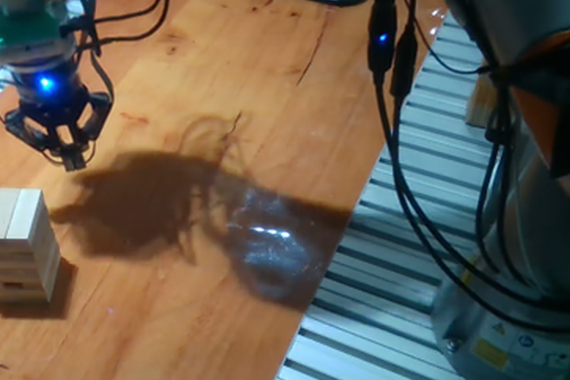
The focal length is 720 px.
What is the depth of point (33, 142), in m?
0.898
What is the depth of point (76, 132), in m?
0.896
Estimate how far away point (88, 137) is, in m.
0.910
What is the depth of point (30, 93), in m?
0.825
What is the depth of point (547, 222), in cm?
66.9
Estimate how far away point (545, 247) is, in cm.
66.5
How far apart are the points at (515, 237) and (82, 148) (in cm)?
52.7
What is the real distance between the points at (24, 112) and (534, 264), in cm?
58.5
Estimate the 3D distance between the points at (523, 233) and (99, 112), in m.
0.500
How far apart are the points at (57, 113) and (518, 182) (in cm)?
52.5
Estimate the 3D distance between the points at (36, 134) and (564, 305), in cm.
63.0
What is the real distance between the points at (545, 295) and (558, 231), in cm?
6.1
